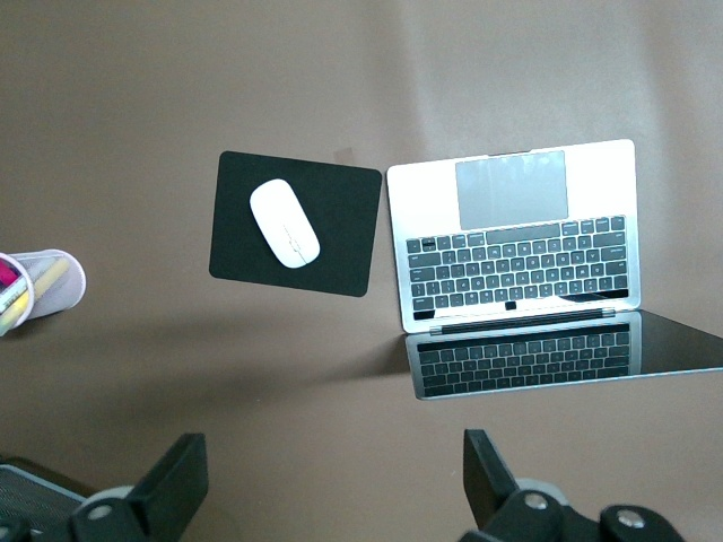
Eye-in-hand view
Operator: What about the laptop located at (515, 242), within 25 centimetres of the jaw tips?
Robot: nope
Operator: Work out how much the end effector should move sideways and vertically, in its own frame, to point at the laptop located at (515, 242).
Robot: 19.8 centimetres to the right, then 7.0 centimetres up
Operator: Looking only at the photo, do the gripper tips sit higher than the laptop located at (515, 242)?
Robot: nope
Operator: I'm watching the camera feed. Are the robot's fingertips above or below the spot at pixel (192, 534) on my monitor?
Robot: above
